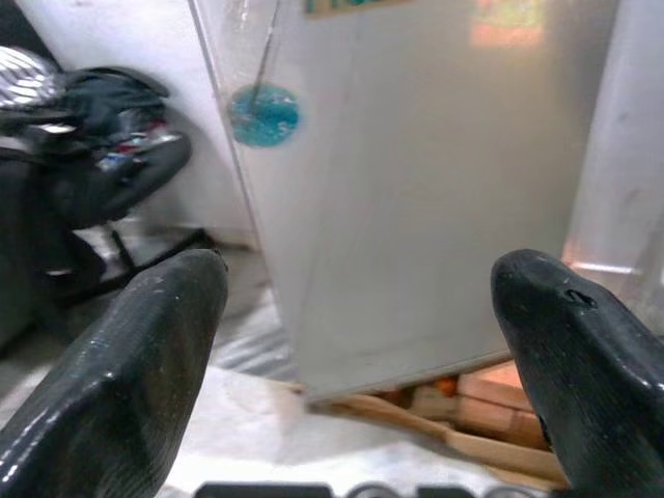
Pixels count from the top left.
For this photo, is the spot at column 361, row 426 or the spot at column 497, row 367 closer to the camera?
The spot at column 497, row 367.

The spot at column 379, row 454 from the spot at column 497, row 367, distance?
About 0.295 meters.

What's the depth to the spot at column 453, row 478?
About 0.796 meters.

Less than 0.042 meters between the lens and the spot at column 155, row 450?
No.

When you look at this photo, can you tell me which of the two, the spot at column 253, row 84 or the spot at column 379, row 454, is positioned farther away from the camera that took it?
The spot at column 379, row 454.

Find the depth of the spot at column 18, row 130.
About 0.843 meters.

